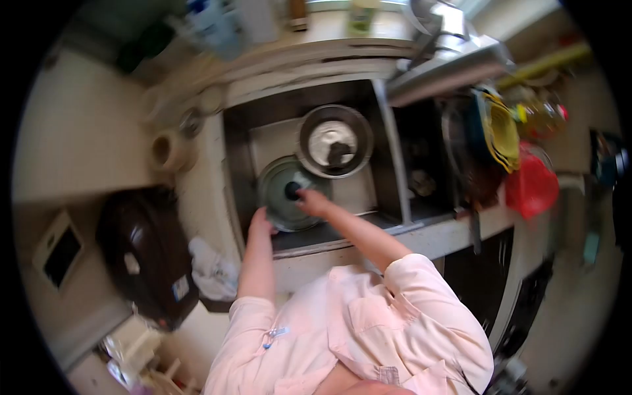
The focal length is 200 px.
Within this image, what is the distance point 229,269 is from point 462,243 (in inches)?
26.18

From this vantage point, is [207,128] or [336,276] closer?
[336,276]

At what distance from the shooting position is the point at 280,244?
0.625 m

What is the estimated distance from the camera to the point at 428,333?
16.7 cm

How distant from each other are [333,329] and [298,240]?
16.90 inches

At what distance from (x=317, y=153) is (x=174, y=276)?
562 mm

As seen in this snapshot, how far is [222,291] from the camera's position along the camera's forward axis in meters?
0.422

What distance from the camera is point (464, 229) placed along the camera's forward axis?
476mm

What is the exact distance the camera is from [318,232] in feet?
2.217

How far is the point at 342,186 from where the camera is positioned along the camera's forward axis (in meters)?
0.857

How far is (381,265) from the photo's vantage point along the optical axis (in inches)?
13.92

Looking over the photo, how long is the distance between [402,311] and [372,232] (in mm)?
169

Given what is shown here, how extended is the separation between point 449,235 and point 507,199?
306mm

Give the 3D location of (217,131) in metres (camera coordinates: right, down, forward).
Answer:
(-0.260, -0.177, 0.443)

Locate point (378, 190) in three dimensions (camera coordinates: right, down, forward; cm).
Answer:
(19.3, -3.5, 64.6)

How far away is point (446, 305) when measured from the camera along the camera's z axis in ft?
0.643

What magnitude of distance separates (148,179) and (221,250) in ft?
0.854

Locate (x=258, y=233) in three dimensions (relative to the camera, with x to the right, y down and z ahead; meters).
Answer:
(-0.149, 0.078, 0.473)

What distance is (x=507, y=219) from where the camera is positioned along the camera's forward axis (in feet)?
1.592
